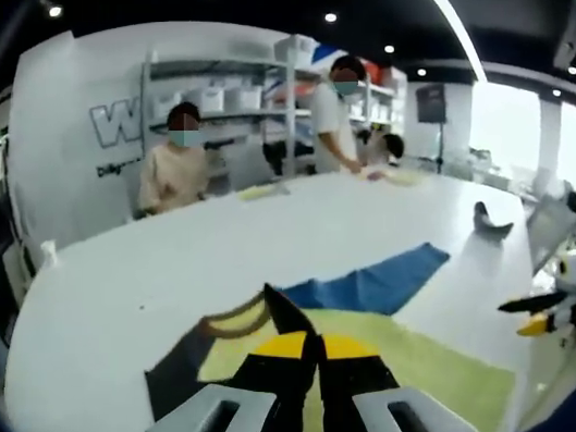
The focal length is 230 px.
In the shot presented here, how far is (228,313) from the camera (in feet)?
1.193

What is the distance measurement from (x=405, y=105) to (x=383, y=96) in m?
1.100

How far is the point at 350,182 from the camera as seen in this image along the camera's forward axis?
123.4cm

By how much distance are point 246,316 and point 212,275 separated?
0.520 feet

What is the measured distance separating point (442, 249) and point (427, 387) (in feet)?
1.395

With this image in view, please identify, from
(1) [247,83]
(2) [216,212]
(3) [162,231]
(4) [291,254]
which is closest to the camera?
(4) [291,254]

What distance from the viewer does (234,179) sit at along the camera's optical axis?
5.689 feet

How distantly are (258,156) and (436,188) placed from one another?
4.674 ft

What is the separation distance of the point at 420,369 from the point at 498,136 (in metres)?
5.433

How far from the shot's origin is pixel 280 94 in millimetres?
2551

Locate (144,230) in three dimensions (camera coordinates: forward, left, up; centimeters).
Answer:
(74.9, 54.1, -4.2)

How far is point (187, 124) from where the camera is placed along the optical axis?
1247mm

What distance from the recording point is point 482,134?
11.293ft

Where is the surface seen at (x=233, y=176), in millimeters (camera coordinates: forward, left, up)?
(1728, 418, 300)

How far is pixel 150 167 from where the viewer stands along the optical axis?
3.804 ft

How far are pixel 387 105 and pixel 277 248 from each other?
169.46 inches

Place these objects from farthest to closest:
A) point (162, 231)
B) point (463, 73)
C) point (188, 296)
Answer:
point (463, 73)
point (162, 231)
point (188, 296)

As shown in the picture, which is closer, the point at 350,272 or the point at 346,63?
the point at 350,272

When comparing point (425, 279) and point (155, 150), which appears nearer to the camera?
point (425, 279)

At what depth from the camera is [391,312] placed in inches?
13.37

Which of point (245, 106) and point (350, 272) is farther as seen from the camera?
point (245, 106)

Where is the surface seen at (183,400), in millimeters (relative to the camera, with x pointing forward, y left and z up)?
(203, 143, -229)

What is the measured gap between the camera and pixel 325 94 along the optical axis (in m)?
1.359
